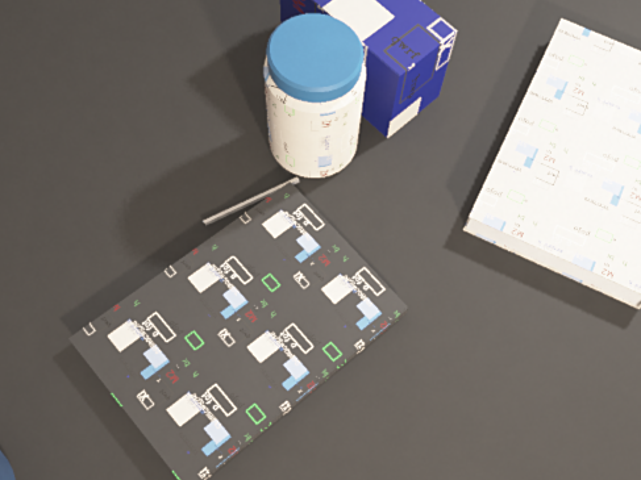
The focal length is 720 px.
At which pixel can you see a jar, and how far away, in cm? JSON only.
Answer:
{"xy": [313, 94], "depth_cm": 45.6}

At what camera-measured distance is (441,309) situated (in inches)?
19.89

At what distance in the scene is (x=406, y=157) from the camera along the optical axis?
55.9cm

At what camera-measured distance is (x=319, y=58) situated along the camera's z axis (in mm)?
463

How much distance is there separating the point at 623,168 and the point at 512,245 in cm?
10.5

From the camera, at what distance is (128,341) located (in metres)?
0.48

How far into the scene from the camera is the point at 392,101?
0.53 metres

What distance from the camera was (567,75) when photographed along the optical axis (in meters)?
0.57

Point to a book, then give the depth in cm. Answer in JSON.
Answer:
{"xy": [598, 163], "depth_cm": 53.6}

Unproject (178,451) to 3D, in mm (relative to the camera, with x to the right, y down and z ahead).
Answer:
(-89, 133, 448)

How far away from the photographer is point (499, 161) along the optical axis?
53.5 cm

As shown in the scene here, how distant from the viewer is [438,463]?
459 mm

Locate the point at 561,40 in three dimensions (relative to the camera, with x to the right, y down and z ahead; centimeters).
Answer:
(19.5, -16.1, 58.5)

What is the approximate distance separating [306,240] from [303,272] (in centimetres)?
2.5

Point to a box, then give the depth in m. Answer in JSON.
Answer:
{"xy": [381, 23], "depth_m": 0.516}

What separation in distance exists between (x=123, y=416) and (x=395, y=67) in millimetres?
295
